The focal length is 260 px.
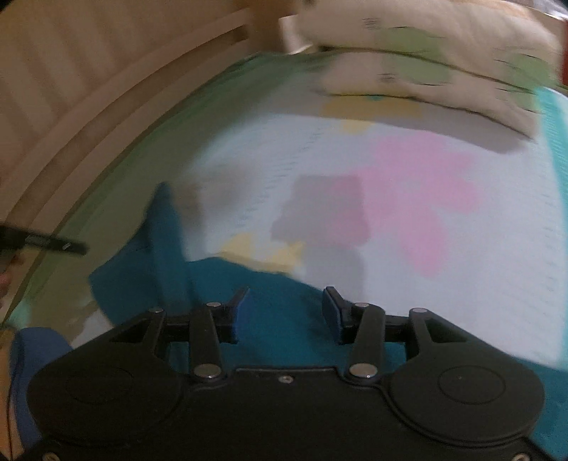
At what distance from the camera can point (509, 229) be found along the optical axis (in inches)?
10.73

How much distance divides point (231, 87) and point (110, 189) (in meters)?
0.501

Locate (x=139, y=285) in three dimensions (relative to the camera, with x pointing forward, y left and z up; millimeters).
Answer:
(358, 216, -77)

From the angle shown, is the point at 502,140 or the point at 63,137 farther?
the point at 63,137

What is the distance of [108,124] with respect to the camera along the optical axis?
1.992 ft

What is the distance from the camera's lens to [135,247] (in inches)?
16.09

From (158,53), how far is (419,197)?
2.669ft

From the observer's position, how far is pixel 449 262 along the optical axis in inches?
11.11

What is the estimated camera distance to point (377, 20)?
35.8 cm

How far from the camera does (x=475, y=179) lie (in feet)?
1.104

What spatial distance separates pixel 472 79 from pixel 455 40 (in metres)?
0.089

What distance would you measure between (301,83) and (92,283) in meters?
0.714

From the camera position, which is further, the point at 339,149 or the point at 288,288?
the point at 339,149

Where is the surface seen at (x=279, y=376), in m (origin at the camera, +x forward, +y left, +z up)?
(0.057, 0.001, -0.034)

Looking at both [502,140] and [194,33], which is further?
[194,33]

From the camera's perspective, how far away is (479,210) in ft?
1.002

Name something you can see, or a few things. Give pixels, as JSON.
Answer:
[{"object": "pants", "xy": [165, 227]}]

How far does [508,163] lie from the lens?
33.3 cm
